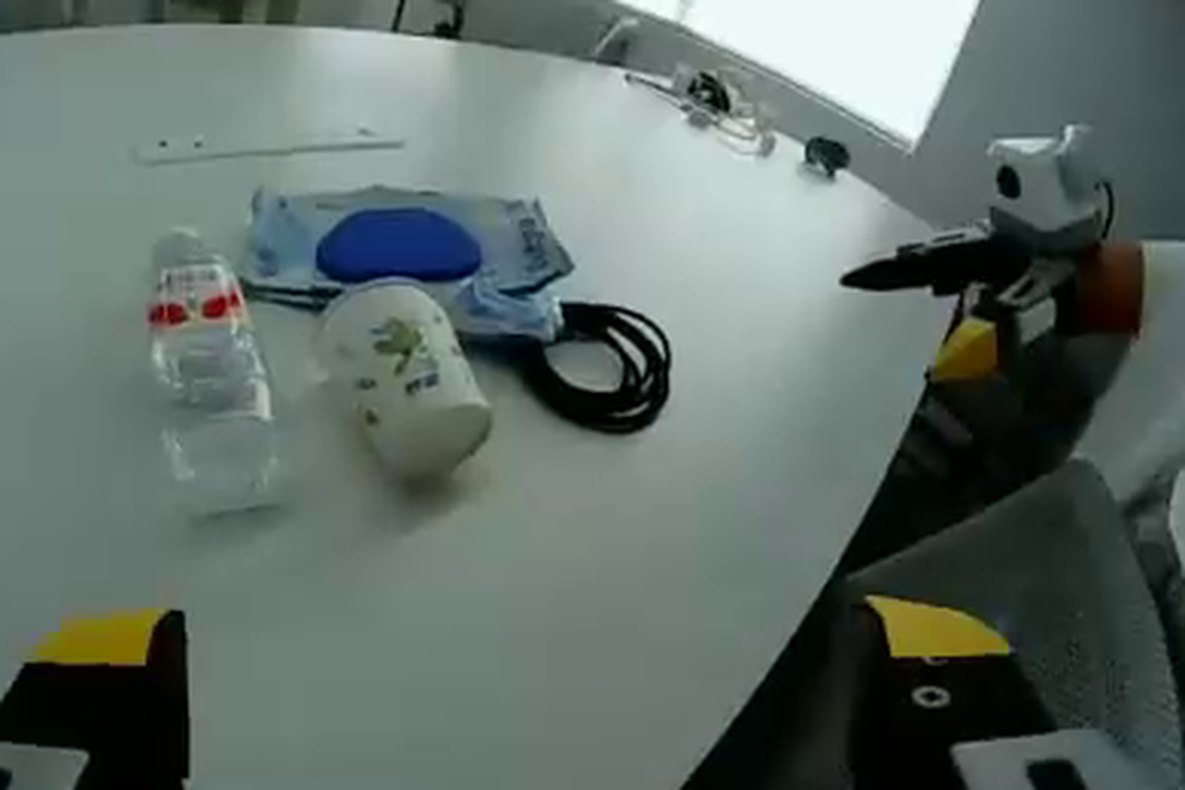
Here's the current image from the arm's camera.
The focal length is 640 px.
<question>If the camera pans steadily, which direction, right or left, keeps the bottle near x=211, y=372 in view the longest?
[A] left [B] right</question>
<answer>[A] left</answer>
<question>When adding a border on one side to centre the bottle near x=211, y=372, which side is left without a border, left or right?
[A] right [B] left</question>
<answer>[A] right</answer>
